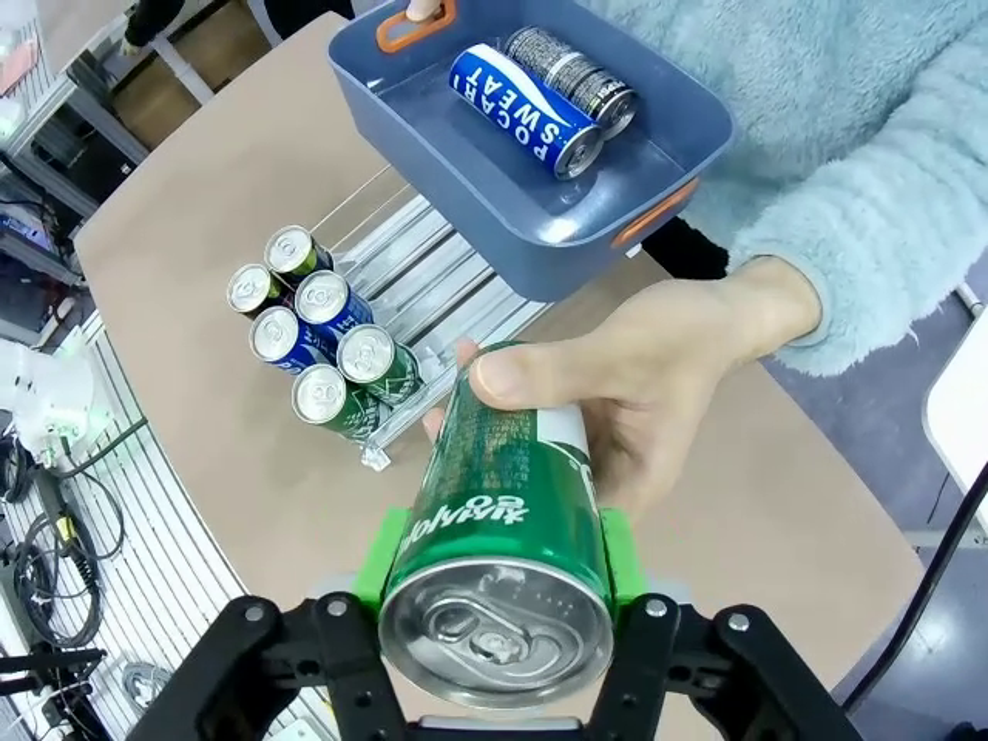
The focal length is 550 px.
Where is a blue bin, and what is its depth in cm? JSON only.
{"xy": [673, 139], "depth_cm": 39.2}
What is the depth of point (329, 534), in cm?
57.3
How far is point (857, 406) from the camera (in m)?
1.367
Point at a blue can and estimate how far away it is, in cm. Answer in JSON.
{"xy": [544, 122], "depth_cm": 37.1}
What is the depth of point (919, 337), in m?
1.374
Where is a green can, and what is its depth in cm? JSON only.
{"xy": [496, 610], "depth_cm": 10.3}
